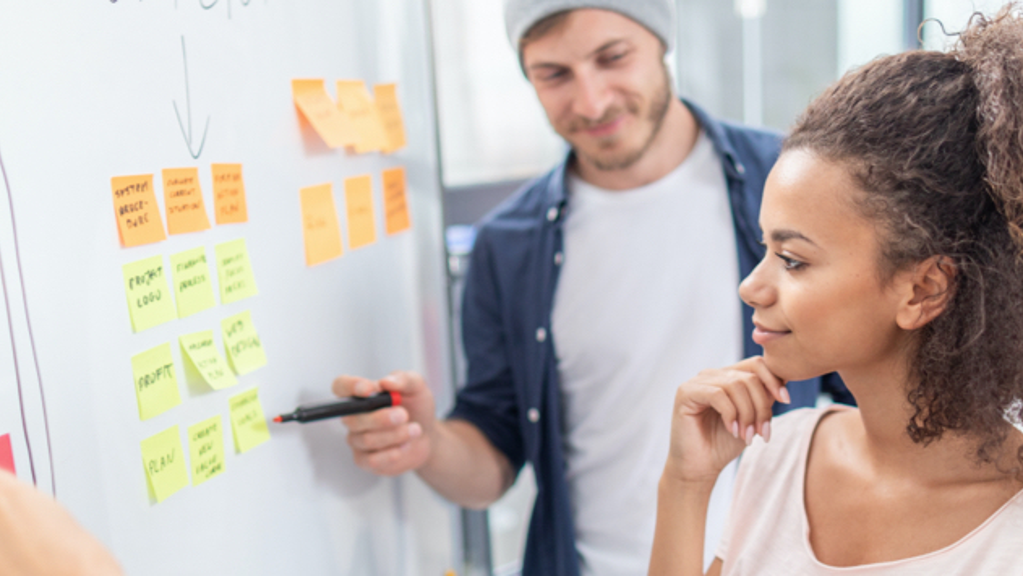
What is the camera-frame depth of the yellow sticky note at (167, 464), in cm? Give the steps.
Edges: (156, 433), (169, 497)
Actual size parallel to the image plane ~ 6.0 cm
Size in pixels = sqrt((169 - 156)**2 + (497 - 433)**2) = 65 px
Focal length ~ 910 px
Distance from the camera = focal length * actual size / size in pixels = 910 * 6.0 / 65 = 84.0 cm
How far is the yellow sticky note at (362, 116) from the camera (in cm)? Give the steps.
Edges: (348, 79), (373, 152)
Actual size parallel to the image plane ~ 10.4 cm
Size in pixels = sqrt((373 - 348)**2 + (152 - 79)**2) = 77 px
Distance from the camera = focal length * actual size / size in pixels = 910 * 10.4 / 77 = 122.9 cm
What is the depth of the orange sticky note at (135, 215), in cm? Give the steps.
Edges: (130, 175), (144, 245)
Actual size parallel to the image plane ~ 6.4 cm
Size in pixels = sqrt((144 - 130)**2 + (245 - 175)**2) = 71 px
Distance from the camera = focal length * actual size / size in pixels = 910 * 6.4 / 71 = 82.0 cm
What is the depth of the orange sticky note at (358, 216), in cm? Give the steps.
Edges: (357, 176), (362, 247)
Actual size parallel to the image plane ~ 9.8 cm
Size in pixels = sqrt((362 - 357)**2 + (247 - 176)**2) = 71 px
Distance from the camera = focal length * actual size / size in pixels = 910 * 9.8 / 71 = 125.6 cm
